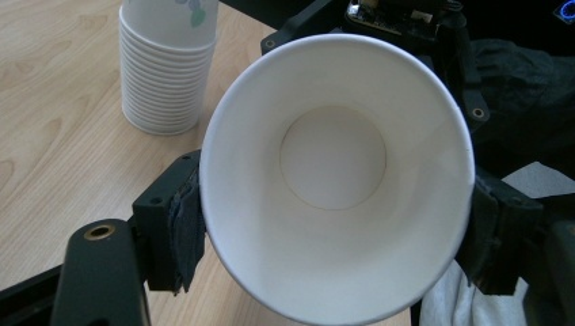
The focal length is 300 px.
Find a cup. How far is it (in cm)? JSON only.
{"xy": [332, 184], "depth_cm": 13.3}
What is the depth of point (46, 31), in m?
0.304
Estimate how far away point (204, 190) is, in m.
0.080
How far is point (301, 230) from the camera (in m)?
0.109
